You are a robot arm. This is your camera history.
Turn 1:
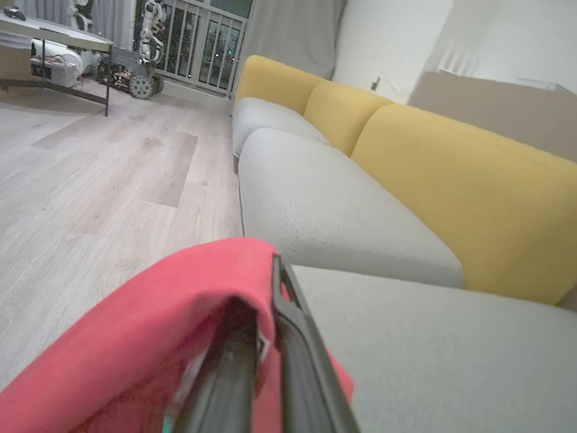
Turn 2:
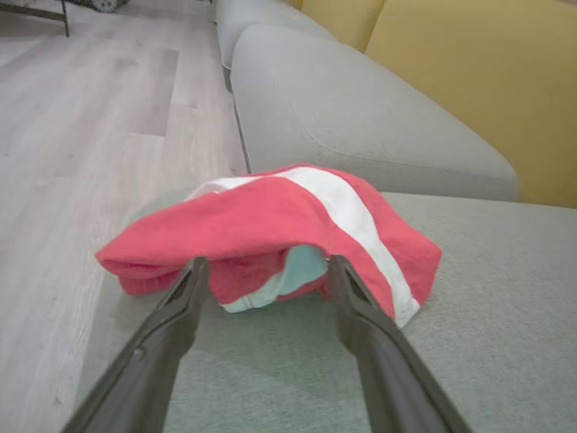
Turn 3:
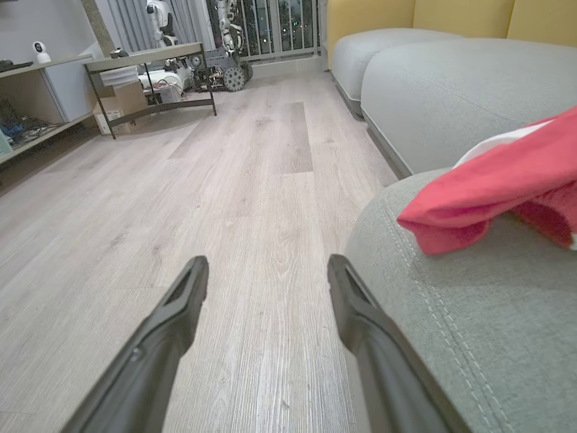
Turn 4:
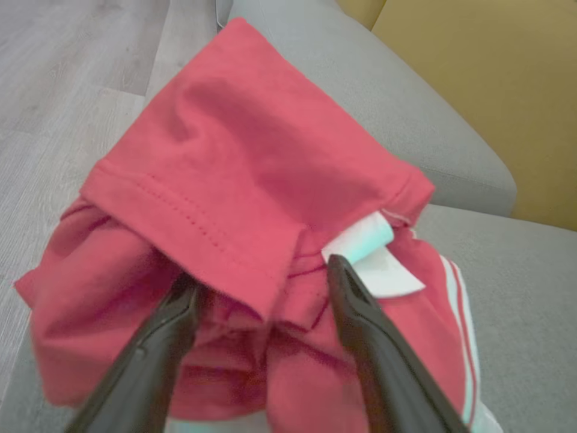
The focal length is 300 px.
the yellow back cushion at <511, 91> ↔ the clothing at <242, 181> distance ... 910 mm.
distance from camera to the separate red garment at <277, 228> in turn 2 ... 168 mm.
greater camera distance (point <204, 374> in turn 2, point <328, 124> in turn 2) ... Point <328, 124> in turn 2.
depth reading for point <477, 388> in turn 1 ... 426 mm.
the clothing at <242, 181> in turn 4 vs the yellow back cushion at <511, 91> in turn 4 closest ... The clothing.
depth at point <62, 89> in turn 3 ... 1735 mm.
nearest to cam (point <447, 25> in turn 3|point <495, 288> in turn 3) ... Point <495, 288> in turn 3.
